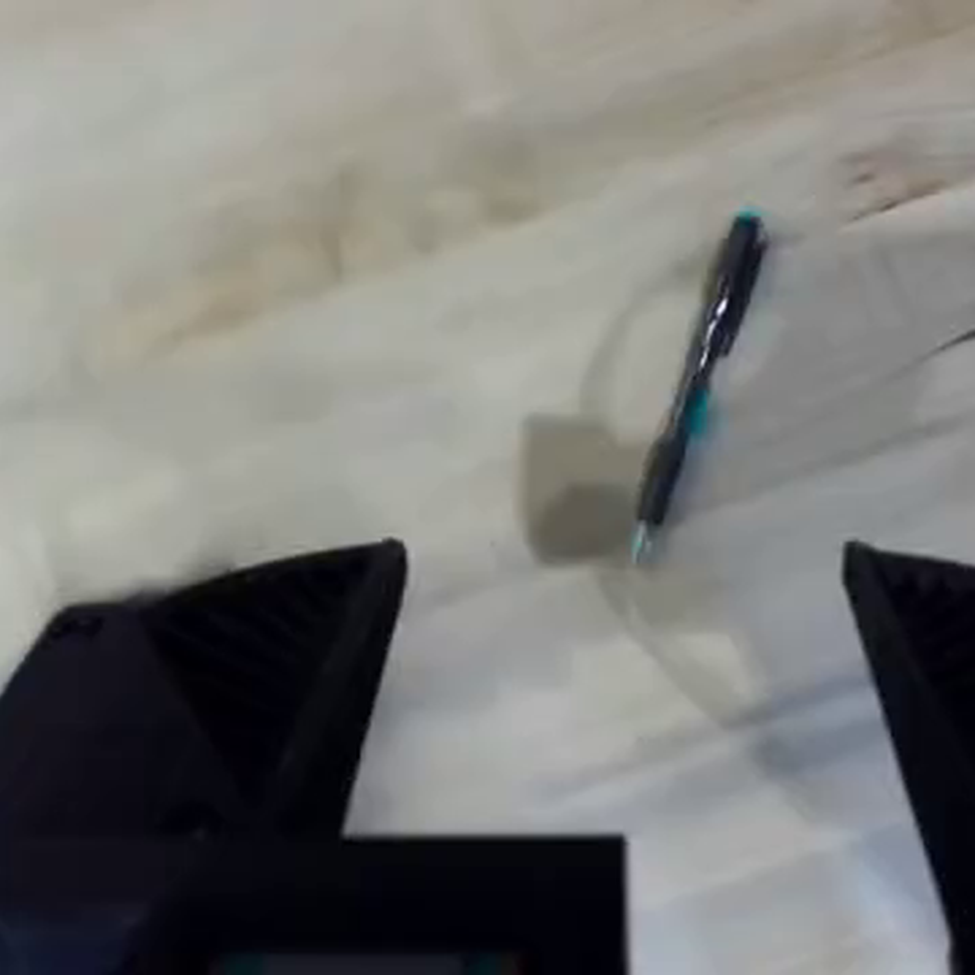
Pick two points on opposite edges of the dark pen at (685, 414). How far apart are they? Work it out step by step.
Physical size ≈ 14.4 cm
Edge pixels: (638, 557), (754, 213)
Size in pixels = √((754 - 638)² + (557 - 213)²) = 363 px
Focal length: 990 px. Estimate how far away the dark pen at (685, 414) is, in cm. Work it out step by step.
Distance from the camera = focal length × physical size / size in pixels = 990 × 14.4 / 363 = 39.3 cm
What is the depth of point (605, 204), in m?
0.397
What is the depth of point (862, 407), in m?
0.397
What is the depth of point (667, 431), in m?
0.397
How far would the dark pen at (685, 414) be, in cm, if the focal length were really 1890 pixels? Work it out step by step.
Distance from the camera = focal length × physical size / size in pixels = 1890 × 14.4 / 363 = 75.0 cm
